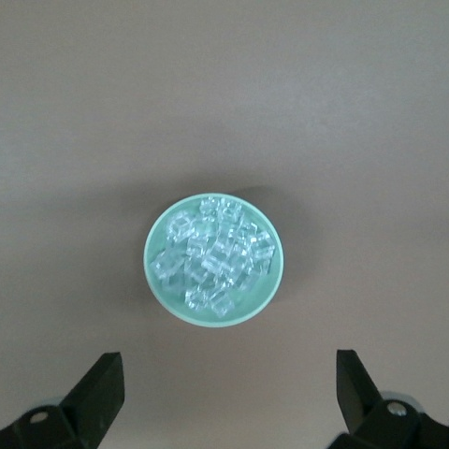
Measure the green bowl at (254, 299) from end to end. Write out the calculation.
Real span ≈ 13.4 cm
Edges: (165, 211), (262, 308)
Span in the image = √((262 − 165)² + (308 − 211)²) = 137 px
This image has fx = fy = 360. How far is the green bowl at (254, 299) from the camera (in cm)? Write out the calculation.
Distance from the camera = focal length × real span ÷ span in the image = 360 × 13.4 ÷ 137 = 35.2 cm
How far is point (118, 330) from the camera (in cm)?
41.9
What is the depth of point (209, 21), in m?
0.350
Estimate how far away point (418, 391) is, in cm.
44.1
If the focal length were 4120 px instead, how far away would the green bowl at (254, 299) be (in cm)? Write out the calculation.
Distance from the camera = focal length × real span ÷ span in the image = 4120 × 13.4 ÷ 137 = 403.0 cm
